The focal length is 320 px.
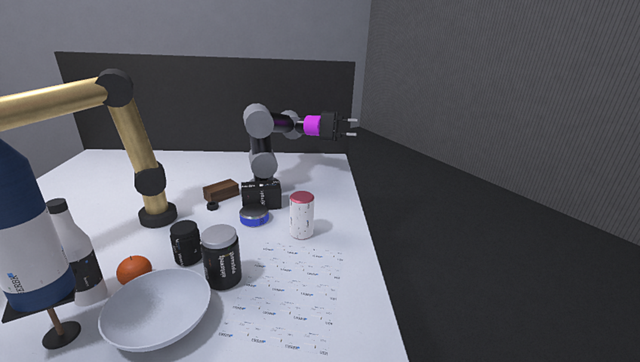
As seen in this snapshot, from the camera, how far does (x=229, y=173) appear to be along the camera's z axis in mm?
1249

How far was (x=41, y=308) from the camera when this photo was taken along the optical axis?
1.699 ft

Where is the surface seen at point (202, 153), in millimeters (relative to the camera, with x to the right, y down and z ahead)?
(-515, -121, 1415)

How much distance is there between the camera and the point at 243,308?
67.2 cm

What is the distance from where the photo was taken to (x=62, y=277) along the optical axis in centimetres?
53.3

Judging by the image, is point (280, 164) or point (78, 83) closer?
point (78, 83)

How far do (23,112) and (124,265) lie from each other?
35.3cm

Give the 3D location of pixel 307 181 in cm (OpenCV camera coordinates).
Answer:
(-4.7, 0.1, 120.9)

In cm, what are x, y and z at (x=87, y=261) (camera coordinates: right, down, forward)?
(-45.6, 15.7, 63.2)

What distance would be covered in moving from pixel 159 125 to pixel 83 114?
0.305 metres

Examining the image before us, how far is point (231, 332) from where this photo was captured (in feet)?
2.029

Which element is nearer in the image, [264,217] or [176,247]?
[176,247]

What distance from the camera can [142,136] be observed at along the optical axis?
0.818m

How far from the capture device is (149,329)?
24.15 inches

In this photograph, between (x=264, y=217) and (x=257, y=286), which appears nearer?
(x=257, y=286)

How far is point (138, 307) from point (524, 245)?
239.3 cm

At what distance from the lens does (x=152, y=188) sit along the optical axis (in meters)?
0.864

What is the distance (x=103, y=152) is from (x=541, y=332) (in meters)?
2.216

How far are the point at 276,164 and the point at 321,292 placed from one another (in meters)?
0.466

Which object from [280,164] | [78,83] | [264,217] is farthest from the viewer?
[280,164]

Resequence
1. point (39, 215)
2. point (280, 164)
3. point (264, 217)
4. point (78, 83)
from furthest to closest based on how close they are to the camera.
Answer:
point (280, 164) → point (264, 217) → point (78, 83) → point (39, 215)

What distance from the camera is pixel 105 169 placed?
123.8cm

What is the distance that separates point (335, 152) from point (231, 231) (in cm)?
85.2
